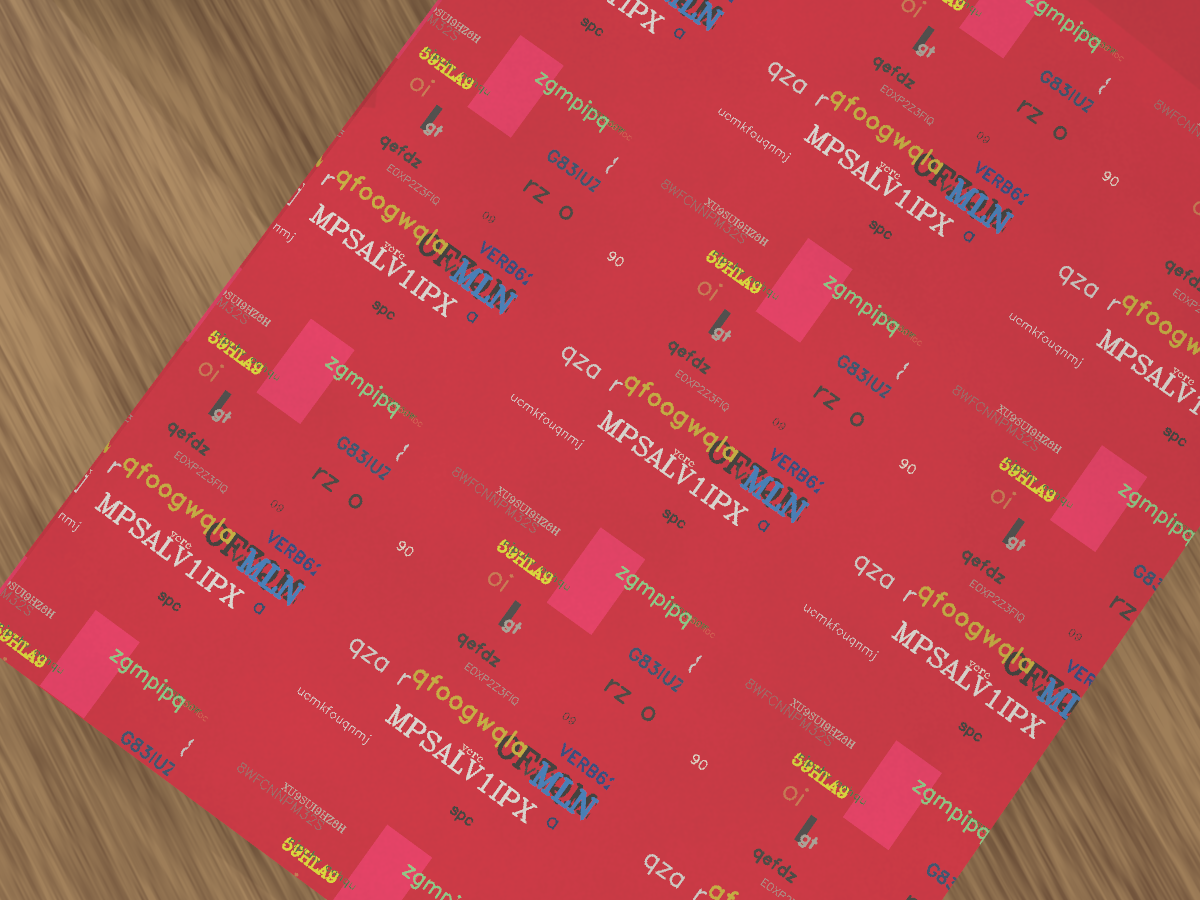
Question: How far is the surface at <550, 305> from where the picture was taken? Tell me briefly.
Answer: It's 0.227 metres away.

Question: In this picture, how far from the camera is the surface at <1155, 545>? Tell me briefly.
Answer: About 0.224 metres from the camera.

Question: distance from camera to the surface at <882, 863>? Tell me briefly.
Answer: It's 0.221 metres away.

Question: Give the depth of the surface at <629, 495> relative to the camera. Tell me briefly.
Answer: 0.225 metres or so.

Question: I need to know: is the surface at <475, 849> over 0.4 metres from the camera? True or false?
Answer: false

